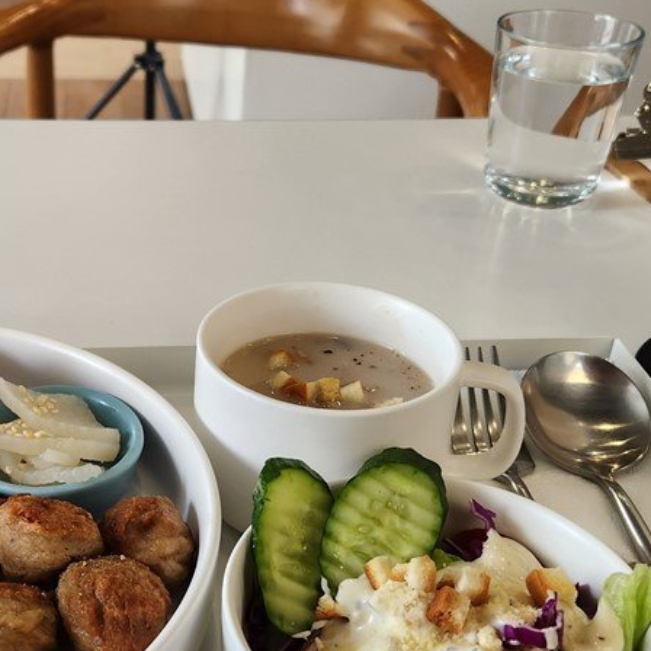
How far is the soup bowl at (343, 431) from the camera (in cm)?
37.3
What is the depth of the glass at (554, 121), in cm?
61.2
